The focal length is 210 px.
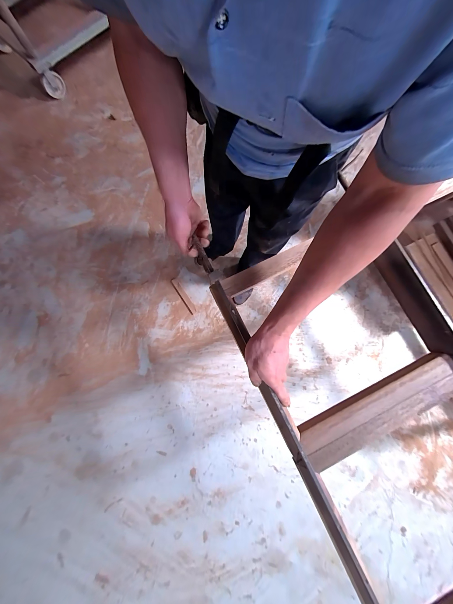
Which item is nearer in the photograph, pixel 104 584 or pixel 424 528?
pixel 104 584

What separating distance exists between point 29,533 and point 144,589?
1.777ft

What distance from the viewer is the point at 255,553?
96.0cm

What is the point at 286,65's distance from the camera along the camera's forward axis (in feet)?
0.555

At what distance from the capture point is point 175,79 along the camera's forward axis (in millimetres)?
329

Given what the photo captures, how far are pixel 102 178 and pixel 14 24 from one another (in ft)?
2.466

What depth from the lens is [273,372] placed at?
0.347 meters

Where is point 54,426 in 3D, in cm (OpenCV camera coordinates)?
(-80.9, 58.3, 100.2)

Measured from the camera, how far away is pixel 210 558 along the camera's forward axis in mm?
944

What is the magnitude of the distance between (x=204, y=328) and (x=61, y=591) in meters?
1.209

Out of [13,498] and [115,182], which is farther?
[115,182]

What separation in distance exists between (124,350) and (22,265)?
0.753 metres

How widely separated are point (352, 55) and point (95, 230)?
1399mm

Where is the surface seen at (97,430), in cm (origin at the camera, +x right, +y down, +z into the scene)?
(-61.4, 60.9, 101.7)

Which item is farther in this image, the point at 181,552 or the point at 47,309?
the point at 47,309

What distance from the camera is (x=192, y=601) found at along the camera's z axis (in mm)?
906

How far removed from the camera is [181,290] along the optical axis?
1.174 metres

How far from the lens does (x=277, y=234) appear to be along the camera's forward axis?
0.676 metres

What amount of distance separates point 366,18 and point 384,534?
1633mm

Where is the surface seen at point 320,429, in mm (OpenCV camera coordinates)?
(170, 229, 384)

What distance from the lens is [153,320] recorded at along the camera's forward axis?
1148 millimetres
